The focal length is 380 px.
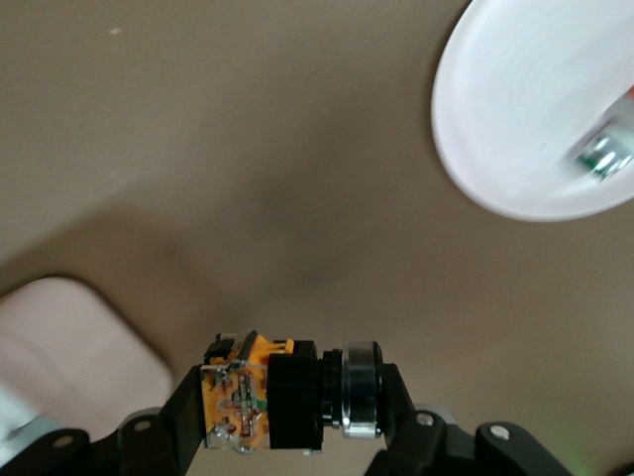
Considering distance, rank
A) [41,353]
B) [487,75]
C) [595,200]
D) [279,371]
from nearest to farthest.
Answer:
[279,371] < [487,75] < [595,200] < [41,353]

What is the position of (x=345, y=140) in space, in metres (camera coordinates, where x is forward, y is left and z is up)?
(0.297, -0.020, 0.077)

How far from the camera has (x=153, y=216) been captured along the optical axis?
34.8cm

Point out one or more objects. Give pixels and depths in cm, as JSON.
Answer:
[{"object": "orange switch", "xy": [287, 394], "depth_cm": 13.8}]

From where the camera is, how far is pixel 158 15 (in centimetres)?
26.6

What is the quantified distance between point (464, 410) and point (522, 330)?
0.424 feet

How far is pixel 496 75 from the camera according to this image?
25.9 cm

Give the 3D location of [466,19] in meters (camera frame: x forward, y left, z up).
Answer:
(0.241, -0.093, 0.140)

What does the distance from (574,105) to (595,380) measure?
0.969 ft

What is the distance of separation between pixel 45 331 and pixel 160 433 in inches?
11.47

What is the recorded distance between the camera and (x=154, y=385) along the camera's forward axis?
406mm

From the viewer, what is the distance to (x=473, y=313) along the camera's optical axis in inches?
14.46

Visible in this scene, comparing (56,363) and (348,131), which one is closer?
(348,131)

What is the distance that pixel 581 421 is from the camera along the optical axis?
42.9 cm

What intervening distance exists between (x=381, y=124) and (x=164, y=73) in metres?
0.167

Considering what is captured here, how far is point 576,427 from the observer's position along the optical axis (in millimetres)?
435

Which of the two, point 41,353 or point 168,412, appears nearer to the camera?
point 168,412

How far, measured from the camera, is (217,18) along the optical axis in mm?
263
